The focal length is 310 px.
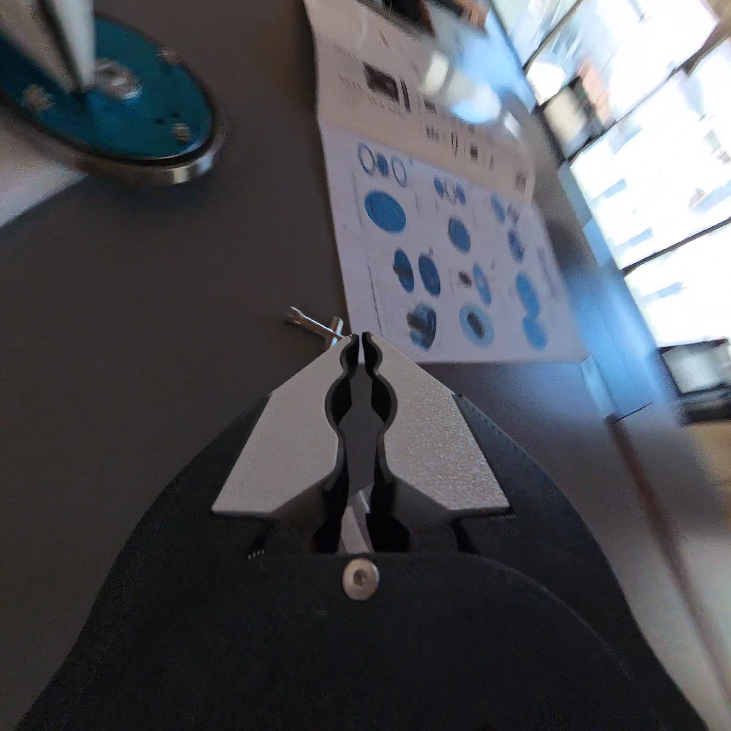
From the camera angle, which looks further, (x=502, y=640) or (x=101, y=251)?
(x=101, y=251)

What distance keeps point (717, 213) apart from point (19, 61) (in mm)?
3640

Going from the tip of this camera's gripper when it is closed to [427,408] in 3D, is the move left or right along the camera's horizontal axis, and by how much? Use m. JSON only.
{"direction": "right", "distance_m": 0.020}

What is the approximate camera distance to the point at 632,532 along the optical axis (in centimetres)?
27.1

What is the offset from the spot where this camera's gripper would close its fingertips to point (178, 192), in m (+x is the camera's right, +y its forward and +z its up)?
(-0.103, 0.019, 0.084)

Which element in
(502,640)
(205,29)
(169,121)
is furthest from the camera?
(205,29)

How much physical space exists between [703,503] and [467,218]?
0.415m

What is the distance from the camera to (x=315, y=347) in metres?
0.184

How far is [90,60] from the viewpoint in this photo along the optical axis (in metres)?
0.132

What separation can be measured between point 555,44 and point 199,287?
15.403 feet

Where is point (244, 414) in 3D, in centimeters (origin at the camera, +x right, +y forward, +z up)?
(-3.5, 8.9, -1.4)

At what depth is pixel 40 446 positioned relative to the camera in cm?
11.7

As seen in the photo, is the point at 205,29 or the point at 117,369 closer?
the point at 117,369

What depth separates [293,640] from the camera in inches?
1.72

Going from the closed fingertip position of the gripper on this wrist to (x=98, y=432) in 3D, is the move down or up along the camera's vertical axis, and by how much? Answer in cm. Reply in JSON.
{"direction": "down", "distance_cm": 4.1}

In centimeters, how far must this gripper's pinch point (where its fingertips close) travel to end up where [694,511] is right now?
43.9

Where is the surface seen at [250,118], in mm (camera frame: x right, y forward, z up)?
(-80, 214, 172)

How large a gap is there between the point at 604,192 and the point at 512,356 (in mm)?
3667

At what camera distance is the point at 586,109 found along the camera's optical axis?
5.618 ft

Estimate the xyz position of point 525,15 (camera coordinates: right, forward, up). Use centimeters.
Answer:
(171.6, 327.9, 374.7)

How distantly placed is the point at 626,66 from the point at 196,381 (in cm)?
421.7

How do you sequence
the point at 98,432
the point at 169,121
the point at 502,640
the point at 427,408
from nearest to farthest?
the point at 502,640, the point at 427,408, the point at 98,432, the point at 169,121

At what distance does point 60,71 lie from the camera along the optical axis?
0.416 ft

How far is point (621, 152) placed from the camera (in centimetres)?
269.8

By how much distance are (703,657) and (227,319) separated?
46.1 cm

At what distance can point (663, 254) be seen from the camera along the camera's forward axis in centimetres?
252.8

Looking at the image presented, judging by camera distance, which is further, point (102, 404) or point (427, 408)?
point (102, 404)
